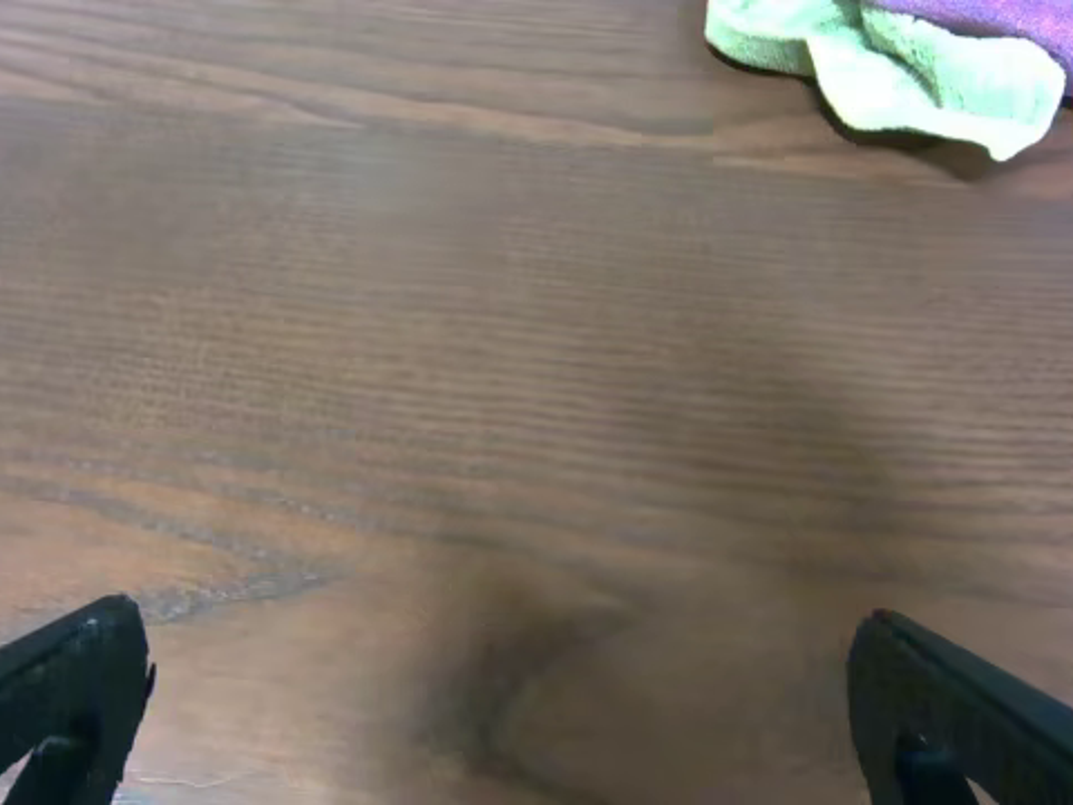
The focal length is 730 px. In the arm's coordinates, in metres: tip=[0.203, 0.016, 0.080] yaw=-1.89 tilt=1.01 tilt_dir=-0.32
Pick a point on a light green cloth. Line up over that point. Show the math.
Light green cloth: at (908, 77)
Spot straight below the gripper: (490, 758)
Error right in the picture ≈ 0.159 m
Error up in the picture ≈ 0.234 m
Picture right, in the arm's axes = (cos(yaw), sin(yaw)) = (cos(-1.89), sin(-1.89)) = (-0.314, -0.949)
Picture up, in the arm's axes = (-sin(yaw), cos(yaw)) = (0.949, -0.314)
Move = error right * picture right + error up * picture up = 0.159 * (-0.314, -0.949) + 0.234 * (0.949, -0.314) = (0.172, -0.224) m
Target = tip + move = (0.203, 0.016) + (0.172, -0.224) = (0.375, -0.208) m
Length of the move = sqrt(0.172^2 + (-0.224)^2) = 0.282 m
Lined up to begin with (within 0.02 m)? 0.282 >= 0.02, so no
